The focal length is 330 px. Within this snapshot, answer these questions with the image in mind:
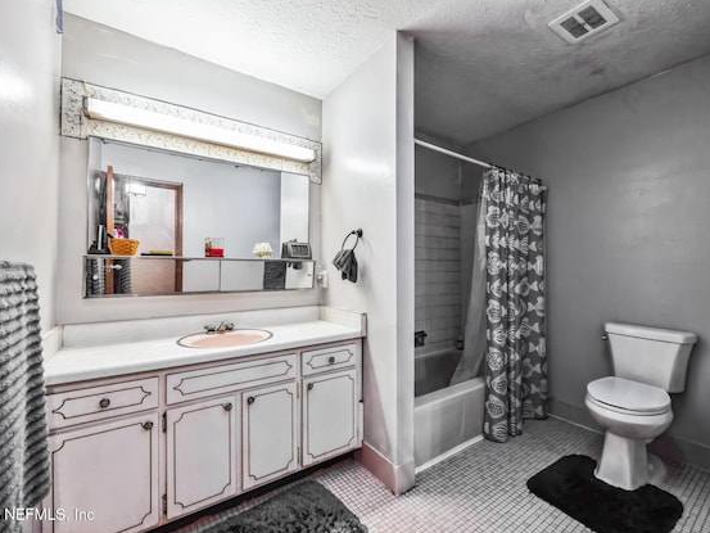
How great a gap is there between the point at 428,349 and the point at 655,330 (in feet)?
5.22

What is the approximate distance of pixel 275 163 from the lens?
7.56 feet

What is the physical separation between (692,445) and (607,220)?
1481mm

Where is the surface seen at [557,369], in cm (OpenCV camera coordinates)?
(163, 82, 263)

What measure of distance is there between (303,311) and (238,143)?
1.18 m

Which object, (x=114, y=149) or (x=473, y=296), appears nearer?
(x=114, y=149)

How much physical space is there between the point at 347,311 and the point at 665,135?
2348 millimetres

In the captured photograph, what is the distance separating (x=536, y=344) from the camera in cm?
259

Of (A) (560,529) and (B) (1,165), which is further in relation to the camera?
(A) (560,529)

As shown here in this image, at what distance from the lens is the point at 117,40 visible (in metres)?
1.83

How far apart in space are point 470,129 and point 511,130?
36 centimetres

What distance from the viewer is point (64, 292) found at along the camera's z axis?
1699mm

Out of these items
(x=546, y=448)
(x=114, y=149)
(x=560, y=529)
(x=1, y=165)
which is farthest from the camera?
(x=546, y=448)

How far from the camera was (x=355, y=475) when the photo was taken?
194cm

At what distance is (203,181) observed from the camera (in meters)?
2.05

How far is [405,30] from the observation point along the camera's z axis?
1798 mm

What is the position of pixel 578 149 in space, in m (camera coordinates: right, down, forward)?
(1.72, -0.90, 2.51)

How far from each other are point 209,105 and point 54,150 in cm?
84

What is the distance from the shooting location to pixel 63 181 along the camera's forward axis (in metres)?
1.69

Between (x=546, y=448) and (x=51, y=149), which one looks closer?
(x=51, y=149)

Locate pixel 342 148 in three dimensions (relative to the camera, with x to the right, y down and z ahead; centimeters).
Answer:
(-8, -80, 226)

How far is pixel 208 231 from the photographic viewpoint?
206 centimetres

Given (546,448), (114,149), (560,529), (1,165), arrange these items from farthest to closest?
1. (546,448)
2. (114,149)
3. (560,529)
4. (1,165)
